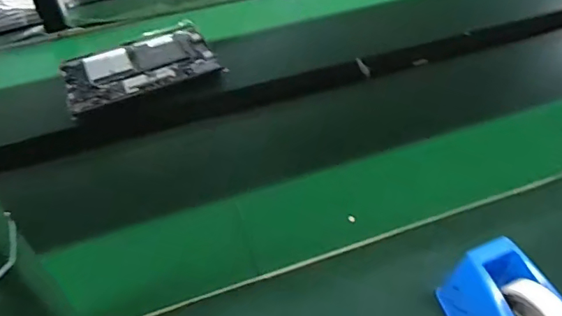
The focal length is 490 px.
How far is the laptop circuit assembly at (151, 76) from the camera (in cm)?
86.7
